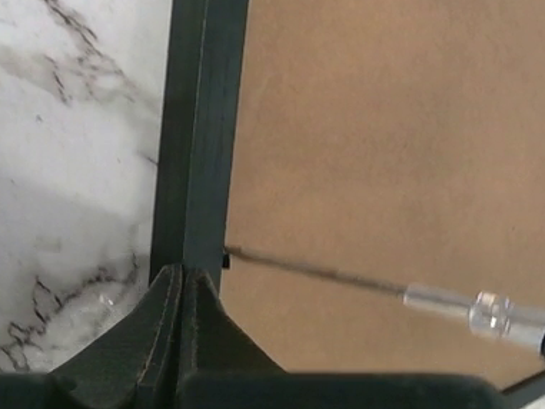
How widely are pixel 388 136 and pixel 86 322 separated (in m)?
0.137

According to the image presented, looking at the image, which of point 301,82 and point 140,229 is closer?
point 140,229

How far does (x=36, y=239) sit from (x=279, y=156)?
8.3 cm

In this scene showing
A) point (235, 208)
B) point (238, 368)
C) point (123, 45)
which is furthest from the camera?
point (235, 208)

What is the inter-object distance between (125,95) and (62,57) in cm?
2.0

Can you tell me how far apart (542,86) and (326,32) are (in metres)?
0.184

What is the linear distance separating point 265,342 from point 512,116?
191 millimetres

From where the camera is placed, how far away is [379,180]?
227 mm

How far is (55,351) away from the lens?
14.3 cm

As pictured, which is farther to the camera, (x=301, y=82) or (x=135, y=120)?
(x=301, y=82)

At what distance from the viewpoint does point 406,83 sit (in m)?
0.230

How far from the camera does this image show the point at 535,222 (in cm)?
34.7

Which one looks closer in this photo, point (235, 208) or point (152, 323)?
point (152, 323)

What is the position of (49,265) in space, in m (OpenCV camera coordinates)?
(-0.057, 0.016, 0.138)

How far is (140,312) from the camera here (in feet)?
0.347

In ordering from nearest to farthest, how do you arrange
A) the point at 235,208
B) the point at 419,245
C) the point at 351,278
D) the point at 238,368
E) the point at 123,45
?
the point at 238,368 → the point at 123,45 → the point at 235,208 → the point at 351,278 → the point at 419,245

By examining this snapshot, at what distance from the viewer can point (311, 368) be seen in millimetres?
216

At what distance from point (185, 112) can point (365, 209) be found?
97mm

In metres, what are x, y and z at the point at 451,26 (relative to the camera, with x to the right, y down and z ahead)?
(0.076, -0.076, 0.249)

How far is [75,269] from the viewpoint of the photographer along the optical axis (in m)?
0.143

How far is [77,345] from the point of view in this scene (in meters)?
0.148

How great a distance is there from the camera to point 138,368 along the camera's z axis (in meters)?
0.080

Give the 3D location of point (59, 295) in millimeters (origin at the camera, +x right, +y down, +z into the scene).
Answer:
(-56, 24, 141)
